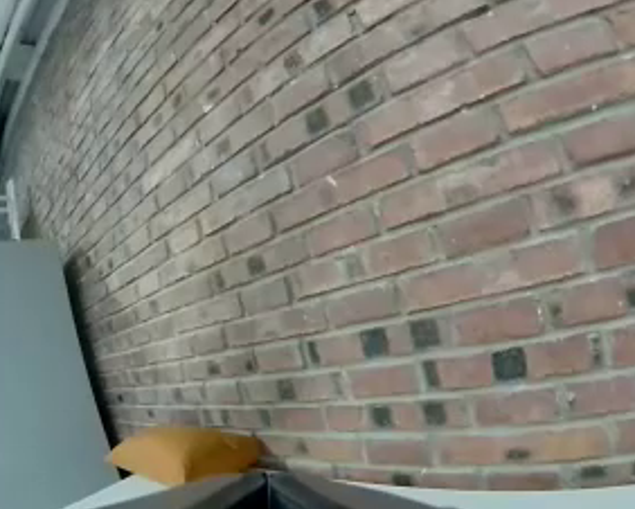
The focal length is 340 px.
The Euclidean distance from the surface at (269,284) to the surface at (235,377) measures 22.3 cm.
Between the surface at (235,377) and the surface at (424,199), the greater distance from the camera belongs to the surface at (235,377).
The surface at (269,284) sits 59.8 cm from the camera.
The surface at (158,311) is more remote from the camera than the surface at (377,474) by 28.8 cm.
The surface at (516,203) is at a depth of 40.5 cm.
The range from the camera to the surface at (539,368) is 38.8 cm.
